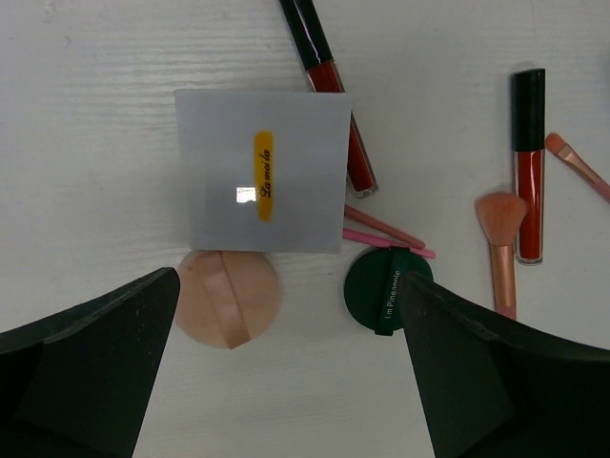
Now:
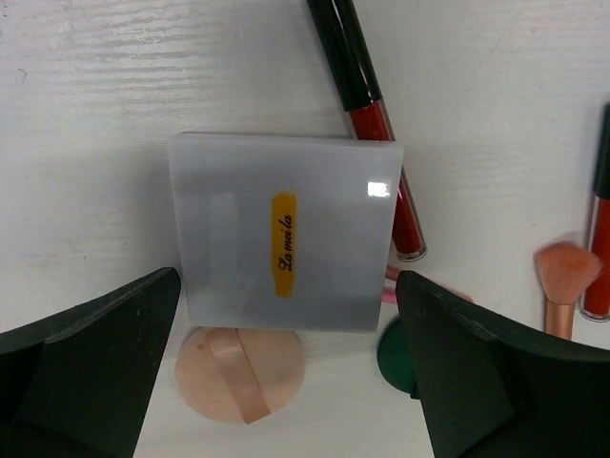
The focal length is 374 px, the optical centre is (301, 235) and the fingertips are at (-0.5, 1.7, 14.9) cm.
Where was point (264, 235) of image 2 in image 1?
[248, 166]
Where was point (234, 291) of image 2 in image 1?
[225, 216]
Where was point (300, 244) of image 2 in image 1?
[276, 175]
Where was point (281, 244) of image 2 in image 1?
[262, 174]
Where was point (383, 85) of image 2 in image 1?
[335, 52]
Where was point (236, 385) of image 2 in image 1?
[221, 309]
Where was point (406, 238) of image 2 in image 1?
[359, 176]
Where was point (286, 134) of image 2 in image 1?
[263, 90]
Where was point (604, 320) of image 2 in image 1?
[536, 263]
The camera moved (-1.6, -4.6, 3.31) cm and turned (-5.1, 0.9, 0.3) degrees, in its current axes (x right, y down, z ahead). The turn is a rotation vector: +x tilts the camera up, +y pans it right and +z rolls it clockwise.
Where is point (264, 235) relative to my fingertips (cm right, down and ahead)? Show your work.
In image 1: (248, 166)
Lens distortion: small
With the camera's turn undone = (248, 166) rotated by (5.1, -0.9, -0.3) degrees = (240, 131)
Shift in y = 131 − 235 = -104 px
Pixels from centre = 131 − 235 = -104 px
Depth = (focal length × move down − pixels from centre × move ahead) ÷ shift = (374 × (-4.6) − (-104) × 3.31) ÷ (-104) = (-1720.4 − (-344.24)) ÷ (-104) = -1376.16 ÷ (-104) = 13.2 cm
Right of the camera = (x − centre x) × depth ÷ focal length = (264 − 301) × 13.2 ÷ 374 = -1.3 cm
Down from the camera = (y − centre y) × depth ÷ focal length = (235 − 235) × 13.2 ÷ 374 = 0.0 cm
From the fingertips = (right, down, depth) − fingertips = (-1.3, 0.0, 13.2) − (-0.5, 1.7, 14.9) = (-0.8, -1.7, -1.7) cm
Is that point where the fingertips would close? no
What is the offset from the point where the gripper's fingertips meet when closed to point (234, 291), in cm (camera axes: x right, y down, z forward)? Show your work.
In image 1: (225, 216)
Lens distortion: small
With the camera's turn undone = (225, 216) rotated by (5.1, -0.9, -0.3) degrees = (218, 183)
Shift in y = 183 − 291 = -108 px
Pixels from centre = 183 − 235 = -52 px
Depth = (focal length × move down − pixels from centre × move ahead) ÷ shift = (374 × (-4.6) − (-52) × 3.31) ÷ (-108) = (-1720.4 − (-172.12)) ÷ (-108) = -1548.28 ÷ (-108) = 14.3 cm
Right of the camera = (x − centre x) × depth ÷ focal length = (234 − 301) × 14.3 ÷ 374 = -2.6 cm
Down from the camera = (y − centre y) × depth ÷ focal length = (291 − 235) × 14.3 ÷ 374 = 2.1 cm
From the fingertips = (right, down, depth) − fingertips = (-2.6, 2.1, 14.3) − (-0.5, 1.7, 14.9) = (-2.1, 0.4, -0.6) cm
Is that point where the fingertips would close? maybe
